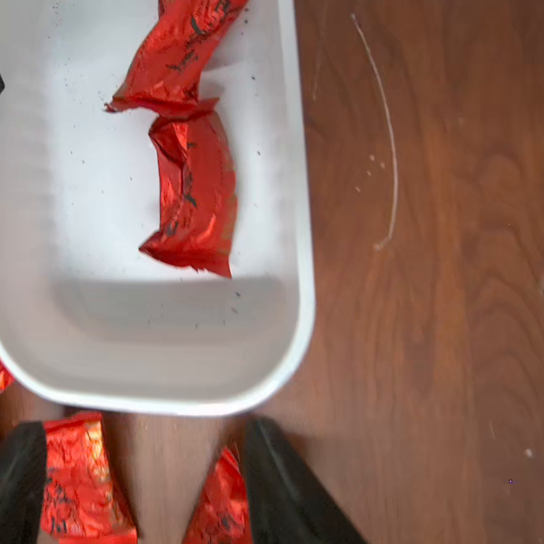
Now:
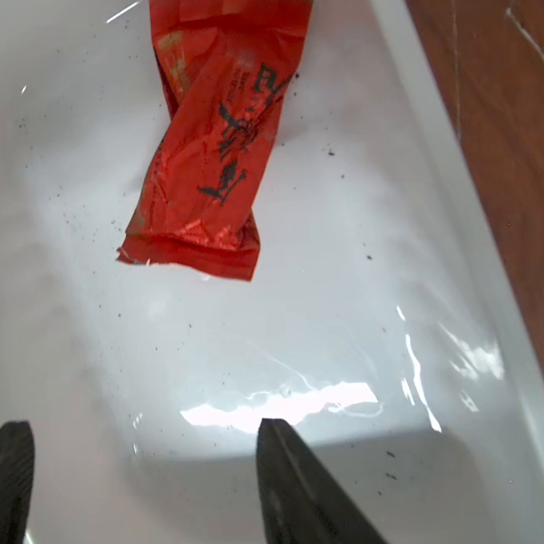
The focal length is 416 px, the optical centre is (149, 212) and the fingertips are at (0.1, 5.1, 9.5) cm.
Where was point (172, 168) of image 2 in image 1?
[152, 51]
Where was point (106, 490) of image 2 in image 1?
[36, 292]
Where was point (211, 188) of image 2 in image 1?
[174, 65]
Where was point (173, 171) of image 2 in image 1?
[152, 53]
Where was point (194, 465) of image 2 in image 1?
[105, 285]
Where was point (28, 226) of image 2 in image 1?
[38, 78]
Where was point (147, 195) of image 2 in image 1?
[132, 68]
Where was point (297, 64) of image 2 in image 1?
[245, 2]
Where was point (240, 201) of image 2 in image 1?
[191, 72]
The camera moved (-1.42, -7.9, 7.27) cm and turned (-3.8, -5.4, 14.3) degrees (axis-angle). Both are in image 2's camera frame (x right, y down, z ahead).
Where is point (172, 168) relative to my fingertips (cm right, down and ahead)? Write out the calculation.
Same point in image 1: (152, 51)
Lens distortion: small, but non-square pixels can throw off triangulation
Depth by eye ~ 13.9 cm
Right of the camera = (x - centre x) * depth / focal length = (172 - 149) * 13.9 / 416 = 0.8 cm
Down from the camera = (y - centre y) * depth / focal length = (168 - 212) * 13.9 / 416 = -1.5 cm
From the fingertips = (right, down, depth) - fingertips = (0.8, -1.5, 13.9) - (0.1, 5.1, 9.5) = (0.7, -6.6, 4.4) cm
Between the fingers? no
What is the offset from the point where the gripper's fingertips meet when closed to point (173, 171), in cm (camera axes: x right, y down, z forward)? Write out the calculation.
Same point in image 1: (152, 53)
Lens distortion: small, but non-square pixels can throw off triangulation
Depth by eye ~ 13.8 cm
Right of the camera = (x - centre x) * depth / focal length = (173 - 149) * 13.8 / 416 = 0.8 cm
Down from the camera = (y - centre y) * depth / focal length = (171 - 212) * 13.8 / 416 = -1.4 cm
From the fingertips = (right, down, depth) - fingertips = (0.8, -1.4, 13.8) - (0.1, 5.1, 9.5) = (0.7, -6.5, 4.3) cm
Between the fingers? no
